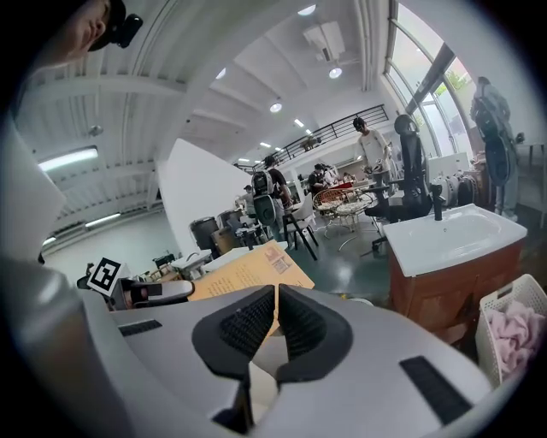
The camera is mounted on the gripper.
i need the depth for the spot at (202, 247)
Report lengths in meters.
Looks like 2.452 m.
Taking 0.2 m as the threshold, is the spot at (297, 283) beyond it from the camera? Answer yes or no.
yes
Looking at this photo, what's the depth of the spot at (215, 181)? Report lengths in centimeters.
Around 341.0 cm.
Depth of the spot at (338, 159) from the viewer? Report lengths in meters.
Roughly 5.424 m from the viewpoint.
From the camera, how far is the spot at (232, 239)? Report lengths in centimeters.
Close to 272.2 cm.
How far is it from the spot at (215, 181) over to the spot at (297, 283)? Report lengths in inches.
Looks like 148.7 in.
